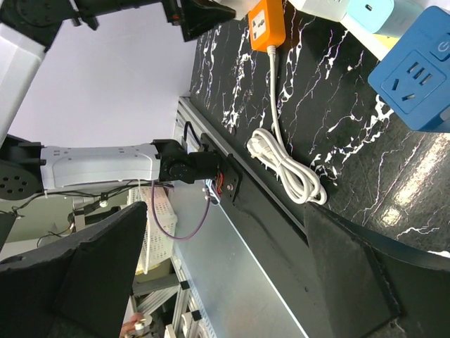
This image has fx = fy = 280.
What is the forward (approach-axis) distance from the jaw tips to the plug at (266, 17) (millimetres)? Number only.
354
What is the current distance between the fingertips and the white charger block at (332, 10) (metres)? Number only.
0.252
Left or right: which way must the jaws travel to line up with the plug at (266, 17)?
right
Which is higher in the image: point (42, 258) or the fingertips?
the fingertips
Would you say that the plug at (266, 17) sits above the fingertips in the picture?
yes
